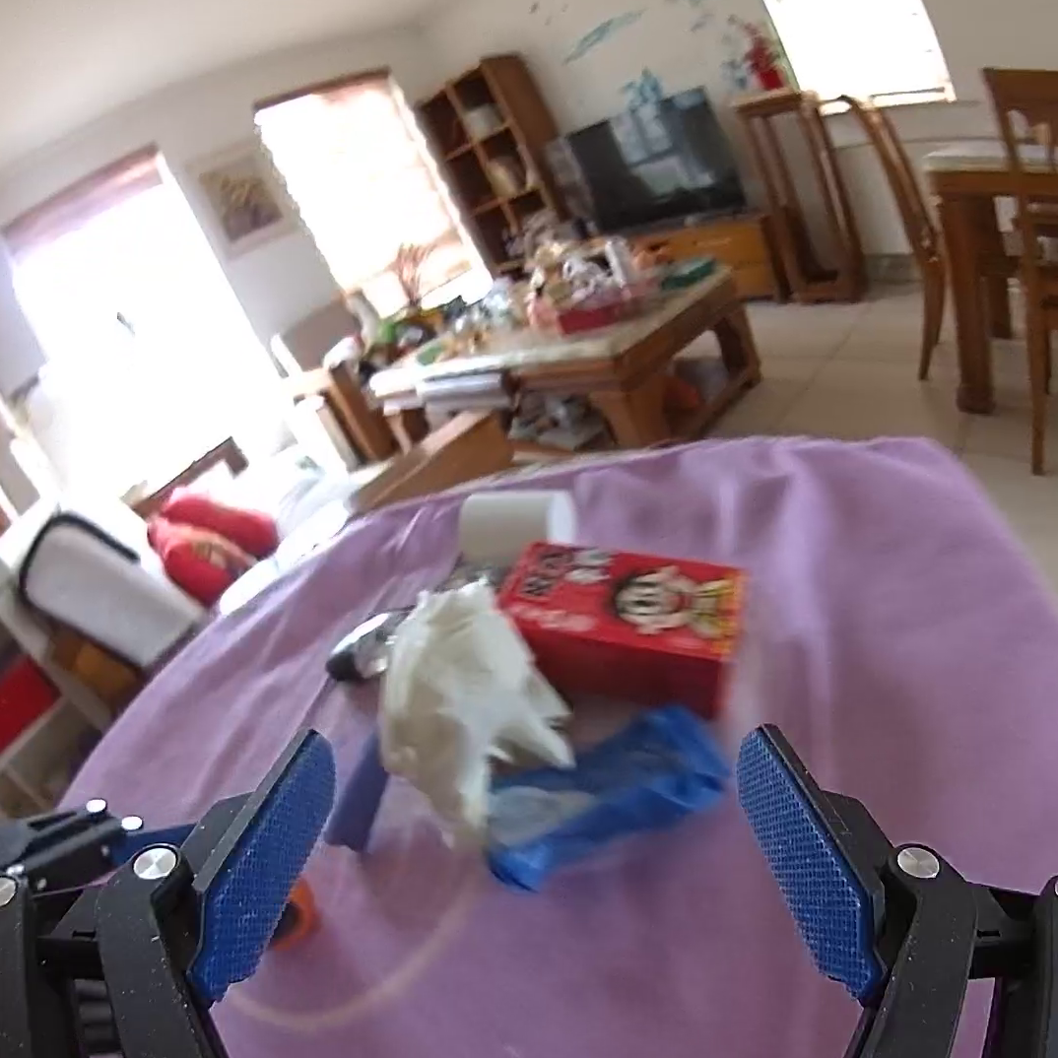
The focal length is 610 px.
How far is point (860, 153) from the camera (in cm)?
214.6
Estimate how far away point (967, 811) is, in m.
0.14
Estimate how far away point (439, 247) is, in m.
3.69
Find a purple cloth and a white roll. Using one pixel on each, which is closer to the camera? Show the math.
Purple cloth: at (468, 1044), depth ≈ 14.6 cm
White roll: at (501, 524), depth ≈ 31.6 cm
Compare the depths: 14.6 < 31.6
Closer to the camera: purple cloth
